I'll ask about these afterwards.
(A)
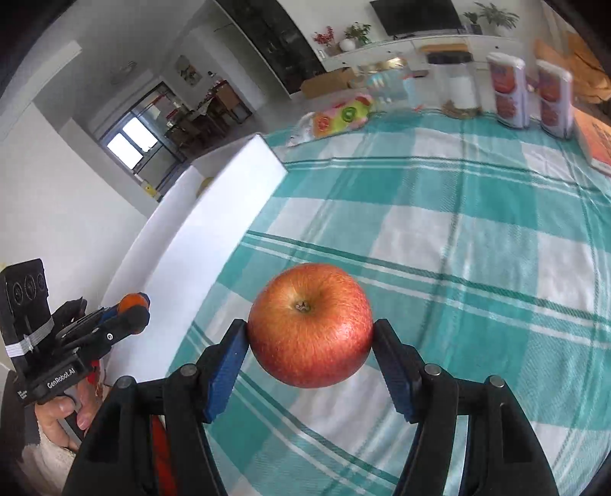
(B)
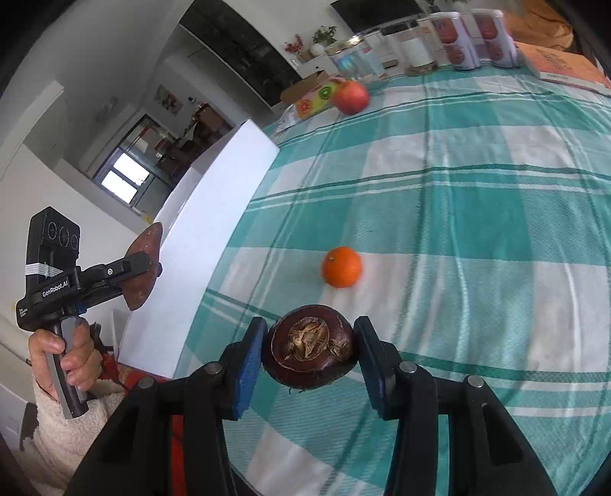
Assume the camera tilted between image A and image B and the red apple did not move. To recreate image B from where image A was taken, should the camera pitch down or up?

down

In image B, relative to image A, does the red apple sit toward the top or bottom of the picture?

top

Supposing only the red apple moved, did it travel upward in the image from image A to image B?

yes

